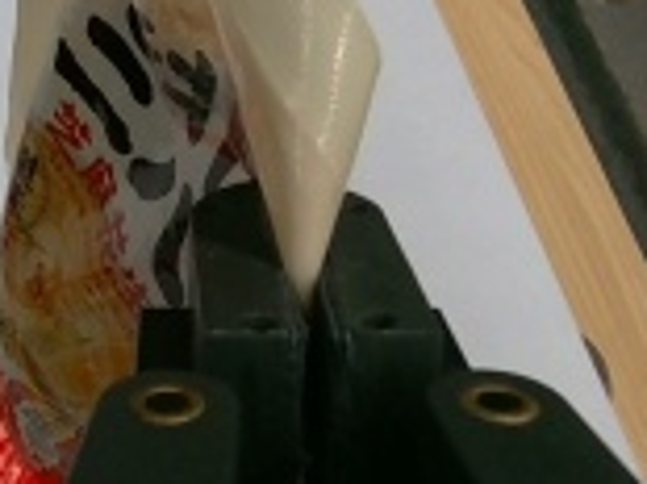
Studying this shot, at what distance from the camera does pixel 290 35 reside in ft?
0.292

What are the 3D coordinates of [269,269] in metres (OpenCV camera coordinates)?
(-0.006, 0.003, 0.090)

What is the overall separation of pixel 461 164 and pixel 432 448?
392mm

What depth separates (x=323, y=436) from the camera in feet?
0.281

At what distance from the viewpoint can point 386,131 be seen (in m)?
0.440

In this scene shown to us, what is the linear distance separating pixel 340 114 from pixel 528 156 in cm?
43.3

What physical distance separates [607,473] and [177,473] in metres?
0.030

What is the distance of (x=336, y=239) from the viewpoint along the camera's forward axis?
96mm

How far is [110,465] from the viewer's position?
6.4 centimetres

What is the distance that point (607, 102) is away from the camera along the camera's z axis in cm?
151.5

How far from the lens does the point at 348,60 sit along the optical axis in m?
0.090

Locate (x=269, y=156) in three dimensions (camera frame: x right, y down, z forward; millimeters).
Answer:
(-6, -9, 91)

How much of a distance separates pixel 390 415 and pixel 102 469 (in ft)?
0.092

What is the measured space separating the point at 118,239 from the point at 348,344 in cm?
6.6

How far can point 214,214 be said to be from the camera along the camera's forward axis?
0.326ft

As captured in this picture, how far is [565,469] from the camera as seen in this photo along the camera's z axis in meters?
0.067

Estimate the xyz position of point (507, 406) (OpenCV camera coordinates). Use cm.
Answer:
(1.4, 1.3, 7.6)
